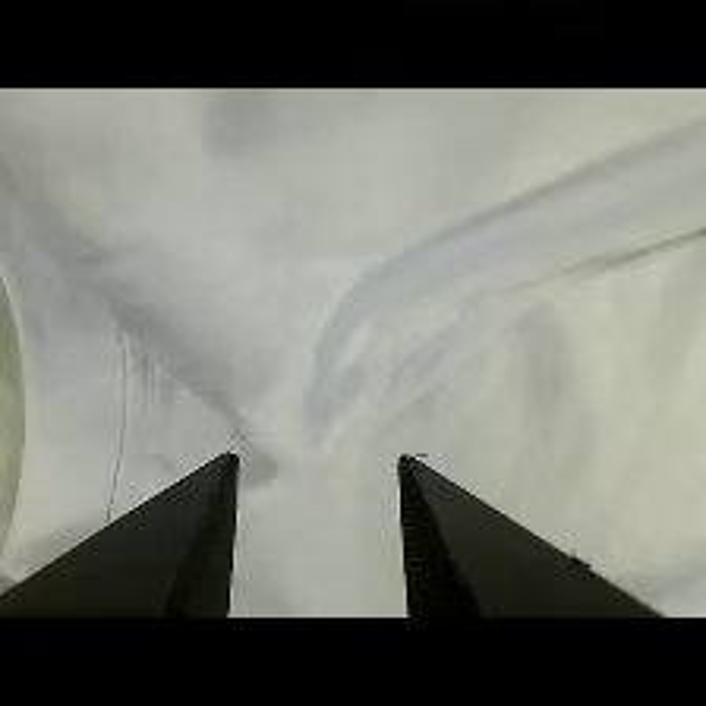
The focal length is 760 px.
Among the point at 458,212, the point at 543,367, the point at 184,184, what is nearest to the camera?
the point at 184,184

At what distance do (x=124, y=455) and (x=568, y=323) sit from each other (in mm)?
155

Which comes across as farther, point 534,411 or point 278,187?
point 534,411

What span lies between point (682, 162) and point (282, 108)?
146mm

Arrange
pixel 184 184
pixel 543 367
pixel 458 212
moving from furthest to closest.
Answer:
pixel 543 367 → pixel 458 212 → pixel 184 184

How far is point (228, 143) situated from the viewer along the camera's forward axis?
0.18m

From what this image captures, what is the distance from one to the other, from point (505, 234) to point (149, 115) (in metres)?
0.11

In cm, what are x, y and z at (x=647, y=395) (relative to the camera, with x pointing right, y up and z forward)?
(12.8, -1.2, 30.5)

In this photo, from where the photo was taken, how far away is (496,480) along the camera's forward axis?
0.946ft

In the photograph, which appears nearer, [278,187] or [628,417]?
[278,187]

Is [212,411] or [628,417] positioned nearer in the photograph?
[212,411]

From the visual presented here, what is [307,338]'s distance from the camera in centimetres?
21.9

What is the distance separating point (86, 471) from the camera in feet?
0.68

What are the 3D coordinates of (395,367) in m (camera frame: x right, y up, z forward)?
(0.021, -0.001, 0.239)

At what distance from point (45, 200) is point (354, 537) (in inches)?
6.19

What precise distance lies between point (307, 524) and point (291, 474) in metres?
0.02

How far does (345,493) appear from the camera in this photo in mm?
256

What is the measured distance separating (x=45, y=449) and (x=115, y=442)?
0.02 m

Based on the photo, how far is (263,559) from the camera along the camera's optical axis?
10.01 inches

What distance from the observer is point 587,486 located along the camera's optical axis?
318 millimetres

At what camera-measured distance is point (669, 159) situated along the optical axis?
0.817ft

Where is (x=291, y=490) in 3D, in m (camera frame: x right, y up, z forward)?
(-0.012, -0.040, 0.245)

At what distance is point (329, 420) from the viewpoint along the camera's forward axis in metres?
0.24
